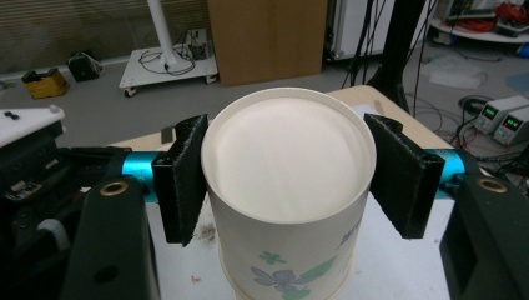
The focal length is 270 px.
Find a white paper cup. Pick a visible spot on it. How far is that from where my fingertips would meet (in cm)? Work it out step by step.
Where the fingertips would meet: at (285, 165), depth ≈ 11.2 cm
White paper cup: at (288, 153), depth ≈ 9.2 cm
Forward = object depth − fingertip depth = 9.2 − 11.2 = -2.0 cm
Right of the fingertips ≈ -0.1 cm
Down from the fingertips ≈ -0.5 cm
Straight-line distance = √(forward² + right² + down²) = √((-2.0)² + (-0.1)² + (-0.5)²) = 2.1 cm
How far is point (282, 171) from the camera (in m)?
0.09
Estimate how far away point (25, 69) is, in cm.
223.2
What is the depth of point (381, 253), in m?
0.30
